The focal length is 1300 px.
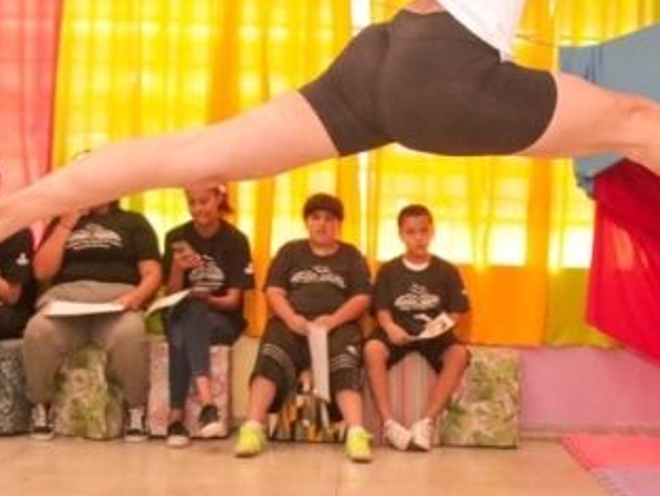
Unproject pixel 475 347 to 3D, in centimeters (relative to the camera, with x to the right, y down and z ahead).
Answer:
(66, 45, 585)

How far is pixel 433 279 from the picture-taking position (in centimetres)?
564

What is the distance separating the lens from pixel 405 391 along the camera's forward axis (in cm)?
565

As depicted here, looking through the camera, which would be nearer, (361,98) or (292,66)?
(361,98)

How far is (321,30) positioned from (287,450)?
191cm

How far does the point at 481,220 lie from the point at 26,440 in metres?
2.18

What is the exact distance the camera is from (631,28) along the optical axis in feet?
19.5

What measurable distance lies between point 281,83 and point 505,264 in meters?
1.33

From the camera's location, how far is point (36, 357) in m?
5.47

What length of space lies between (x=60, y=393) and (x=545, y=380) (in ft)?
7.14

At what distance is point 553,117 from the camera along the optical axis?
7.64 ft

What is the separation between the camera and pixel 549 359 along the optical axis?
6048 mm

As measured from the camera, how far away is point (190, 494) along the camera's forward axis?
4523mm

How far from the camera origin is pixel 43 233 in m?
5.99

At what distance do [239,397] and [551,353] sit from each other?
1456mm

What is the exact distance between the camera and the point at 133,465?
5047 mm

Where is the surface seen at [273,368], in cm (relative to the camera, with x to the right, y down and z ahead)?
(-23, 50, 549)

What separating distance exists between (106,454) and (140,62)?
1813 mm

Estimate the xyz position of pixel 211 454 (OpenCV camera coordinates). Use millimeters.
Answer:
(-464, 822, 5309)
